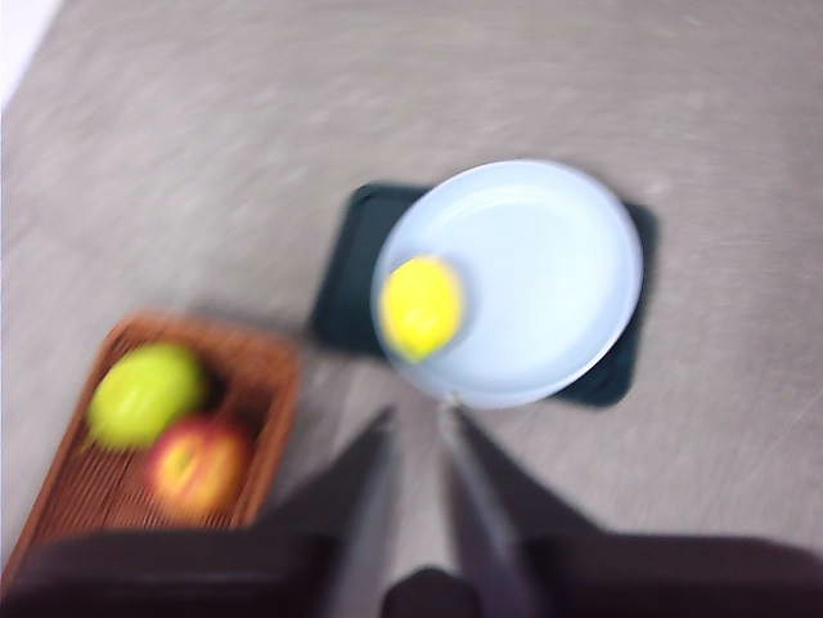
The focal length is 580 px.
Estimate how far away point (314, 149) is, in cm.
56.8
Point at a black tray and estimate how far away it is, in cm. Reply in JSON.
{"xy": [341, 316], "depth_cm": 49.3}
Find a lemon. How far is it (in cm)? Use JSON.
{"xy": [421, 295], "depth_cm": 41.3}
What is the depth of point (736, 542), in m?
0.058
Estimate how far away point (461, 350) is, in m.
0.447
